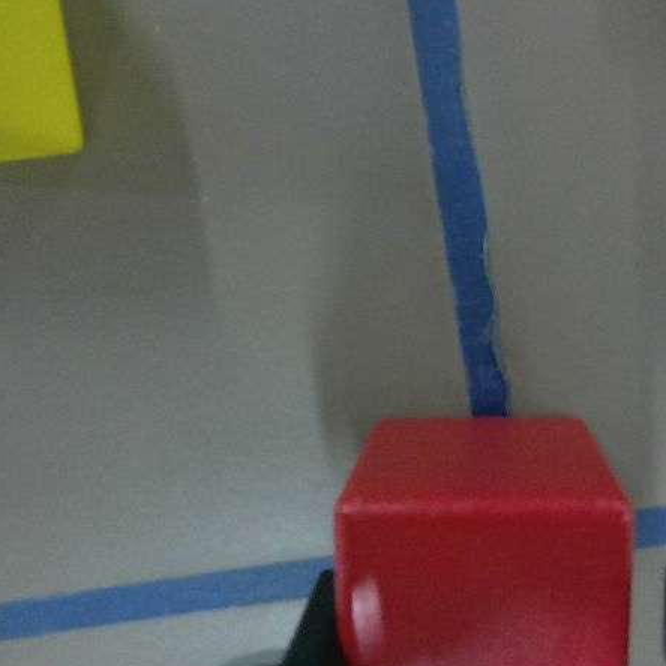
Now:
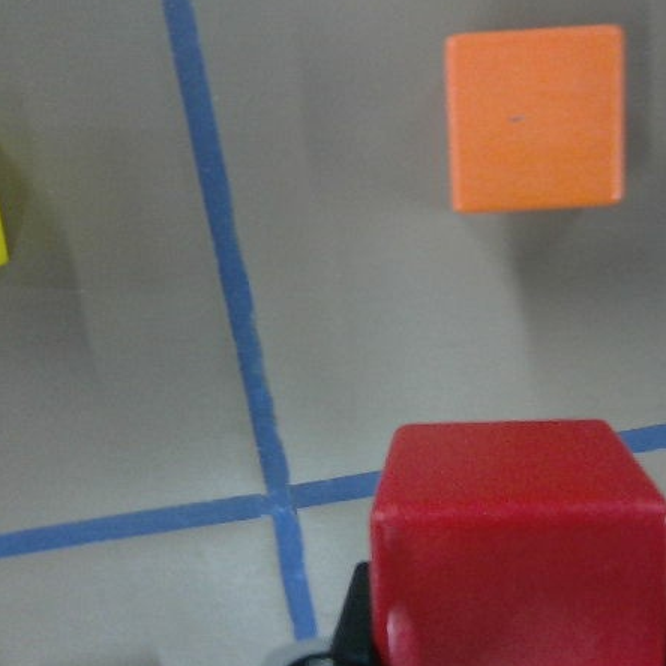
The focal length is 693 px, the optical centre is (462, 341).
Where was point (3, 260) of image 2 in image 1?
[76, 145]
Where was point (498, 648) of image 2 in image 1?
moved
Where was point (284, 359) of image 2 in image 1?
[532, 318]
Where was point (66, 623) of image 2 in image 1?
out of view
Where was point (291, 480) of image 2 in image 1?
hidden
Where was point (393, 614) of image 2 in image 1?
moved
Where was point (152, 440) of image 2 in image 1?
[309, 449]
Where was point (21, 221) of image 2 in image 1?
[107, 80]
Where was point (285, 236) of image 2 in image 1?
[550, 106]
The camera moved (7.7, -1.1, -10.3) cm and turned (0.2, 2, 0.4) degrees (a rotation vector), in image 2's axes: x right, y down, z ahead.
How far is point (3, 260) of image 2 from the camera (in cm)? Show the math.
Match in image 1: (76, 145)
Lens distortion: small
Corrected for the turn = (76, 145) rotated by (-0.2, -2, -0.4) degrees = (43, 146)
Shift in y = 146 − 260 = -114 px
Pixels from centre = 146 − 341 = -195 px
Depth = (focal length × move down − pixels from centre × move ahead) / shift = (693 × (-1.1) − (-195) × (-10.3)) / (-114) = (-762.3 − 2008.5) / (-114) = -2770.8 / (-114) = 24.3 cm
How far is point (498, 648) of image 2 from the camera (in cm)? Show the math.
Match in image 1: it moved, so can't triangulate
Depth by eye ≈ 11.5 cm
